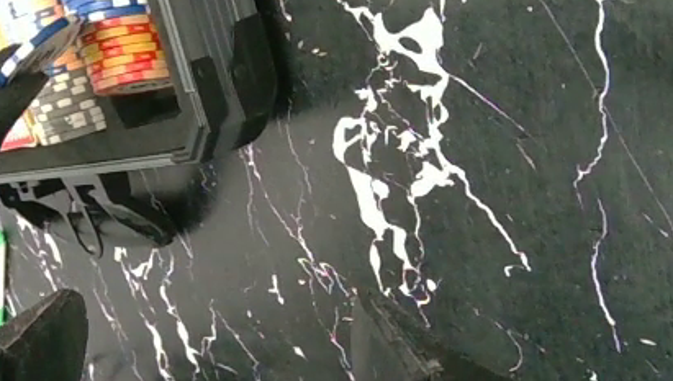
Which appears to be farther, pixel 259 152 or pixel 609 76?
pixel 259 152

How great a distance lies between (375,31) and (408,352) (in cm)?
17.7

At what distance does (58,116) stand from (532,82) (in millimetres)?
190

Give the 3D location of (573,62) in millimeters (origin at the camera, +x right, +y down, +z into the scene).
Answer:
(70, -38, 223)

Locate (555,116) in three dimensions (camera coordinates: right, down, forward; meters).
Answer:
(0.068, -0.023, 0.233)

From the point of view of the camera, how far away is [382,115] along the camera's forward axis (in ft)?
0.896

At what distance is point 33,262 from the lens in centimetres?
52.4

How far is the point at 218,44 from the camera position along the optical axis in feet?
0.860

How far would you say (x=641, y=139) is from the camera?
0.219m

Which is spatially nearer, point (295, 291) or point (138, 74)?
point (138, 74)

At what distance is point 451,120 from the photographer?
10.06 inches

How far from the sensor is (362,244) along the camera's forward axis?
302 mm

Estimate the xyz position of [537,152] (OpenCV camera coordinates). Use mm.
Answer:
(64, -12, 240)

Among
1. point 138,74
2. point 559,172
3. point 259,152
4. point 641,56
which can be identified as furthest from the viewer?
point 259,152

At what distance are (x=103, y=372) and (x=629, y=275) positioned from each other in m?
0.399

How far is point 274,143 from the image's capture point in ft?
1.030

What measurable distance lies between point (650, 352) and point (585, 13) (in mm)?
110

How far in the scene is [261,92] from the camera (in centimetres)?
27.7

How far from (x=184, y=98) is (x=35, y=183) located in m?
0.146

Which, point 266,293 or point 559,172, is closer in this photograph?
point 559,172

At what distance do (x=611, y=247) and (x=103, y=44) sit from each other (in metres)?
0.188

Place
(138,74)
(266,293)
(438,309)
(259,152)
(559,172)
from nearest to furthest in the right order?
(559,172)
(138,74)
(438,309)
(259,152)
(266,293)

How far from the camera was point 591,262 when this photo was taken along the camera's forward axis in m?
0.242
